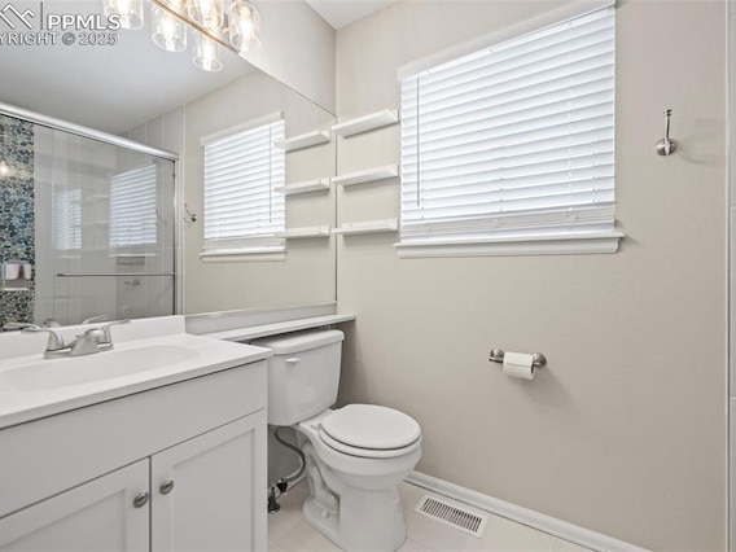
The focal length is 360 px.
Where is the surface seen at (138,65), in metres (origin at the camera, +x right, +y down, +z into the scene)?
(-0.81, -0.74, 1.29)

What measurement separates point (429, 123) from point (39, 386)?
1762 millimetres

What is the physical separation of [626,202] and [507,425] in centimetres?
103

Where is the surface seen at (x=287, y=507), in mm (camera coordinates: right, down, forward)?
(-372, 1069, 1682)

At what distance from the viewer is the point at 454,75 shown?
5.59 ft

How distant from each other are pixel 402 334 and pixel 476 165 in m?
0.90

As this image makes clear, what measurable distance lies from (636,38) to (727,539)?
68.0 inches

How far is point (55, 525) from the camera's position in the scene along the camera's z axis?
0.73 meters

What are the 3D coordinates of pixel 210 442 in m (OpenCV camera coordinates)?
(-0.43, 0.45, 0.99)

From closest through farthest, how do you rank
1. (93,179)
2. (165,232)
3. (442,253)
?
1. (93,179)
2. (165,232)
3. (442,253)

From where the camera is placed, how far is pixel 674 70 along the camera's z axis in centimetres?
124

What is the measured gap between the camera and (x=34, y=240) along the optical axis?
104cm

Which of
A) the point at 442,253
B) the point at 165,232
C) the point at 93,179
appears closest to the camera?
the point at 93,179

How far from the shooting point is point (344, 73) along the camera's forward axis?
2115 millimetres

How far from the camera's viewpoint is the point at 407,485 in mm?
1824

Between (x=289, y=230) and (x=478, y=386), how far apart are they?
4.04 feet

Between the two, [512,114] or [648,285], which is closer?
[648,285]

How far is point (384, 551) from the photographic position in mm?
1387

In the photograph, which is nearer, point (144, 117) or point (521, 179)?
point (144, 117)

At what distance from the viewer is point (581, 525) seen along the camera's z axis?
4.71 feet

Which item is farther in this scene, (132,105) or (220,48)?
(220,48)

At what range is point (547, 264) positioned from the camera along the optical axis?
1.48 meters

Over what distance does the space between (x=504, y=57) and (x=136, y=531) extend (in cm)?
205
